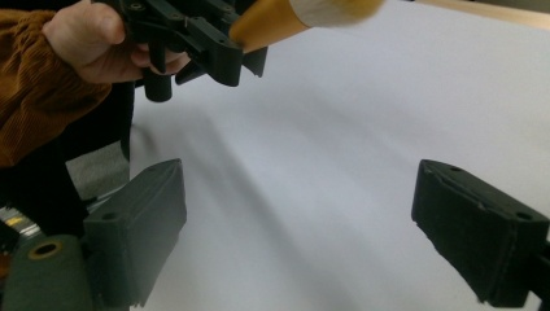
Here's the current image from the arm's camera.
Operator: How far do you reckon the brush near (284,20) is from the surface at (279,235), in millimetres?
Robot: approx. 145 mm
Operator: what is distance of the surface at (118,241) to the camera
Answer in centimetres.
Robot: approx. 6.1 cm
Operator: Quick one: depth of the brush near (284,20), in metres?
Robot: approx. 0.122 m
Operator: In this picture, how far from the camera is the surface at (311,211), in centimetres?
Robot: approx. 21.6 cm
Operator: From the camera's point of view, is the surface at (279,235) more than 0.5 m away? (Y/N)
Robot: N
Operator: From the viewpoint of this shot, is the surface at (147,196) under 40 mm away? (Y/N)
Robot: N
